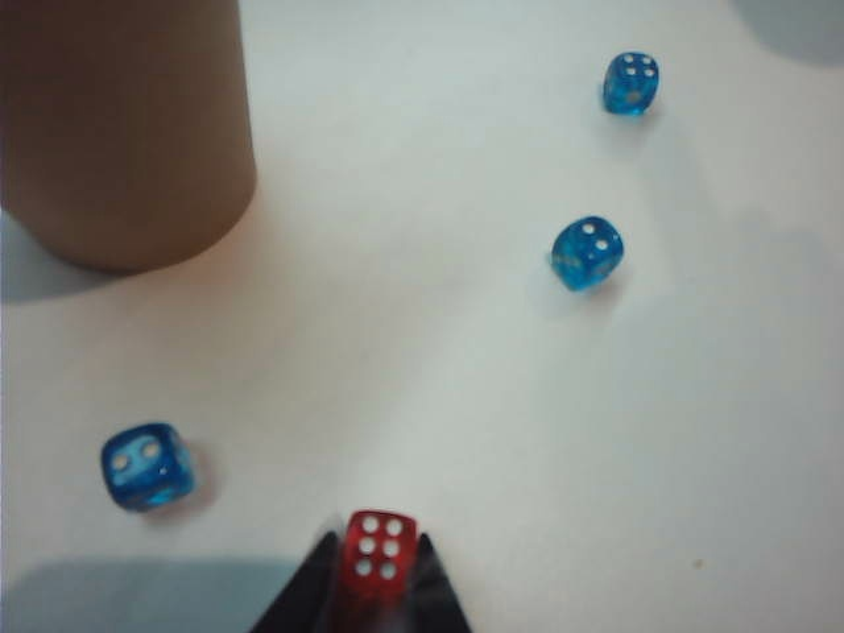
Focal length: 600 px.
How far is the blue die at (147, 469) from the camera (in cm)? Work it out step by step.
True size ≈ 1.4 cm
Edges: (133, 427), (159, 505)
Size in pixels = √((159 - 133)² + (505 - 427)²) = 82 px
Depth = focal length · true size / size in pixels = 600 · 1.4 / 82 = 10.2 cm
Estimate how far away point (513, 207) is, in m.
0.149
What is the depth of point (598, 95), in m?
0.170
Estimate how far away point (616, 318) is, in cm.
13.5
